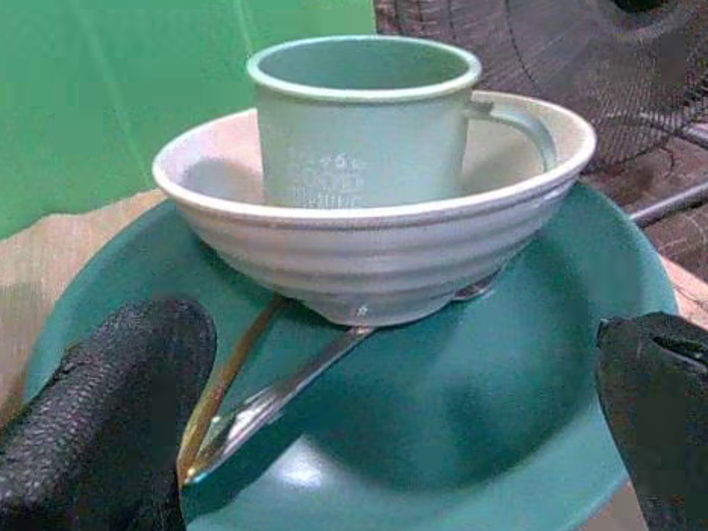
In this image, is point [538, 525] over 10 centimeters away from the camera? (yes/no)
yes
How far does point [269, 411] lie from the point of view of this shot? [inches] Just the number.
8.1
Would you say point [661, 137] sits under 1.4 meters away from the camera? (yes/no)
yes
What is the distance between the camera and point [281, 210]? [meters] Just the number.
0.167
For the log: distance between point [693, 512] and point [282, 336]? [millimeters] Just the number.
174
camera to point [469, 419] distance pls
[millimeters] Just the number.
202
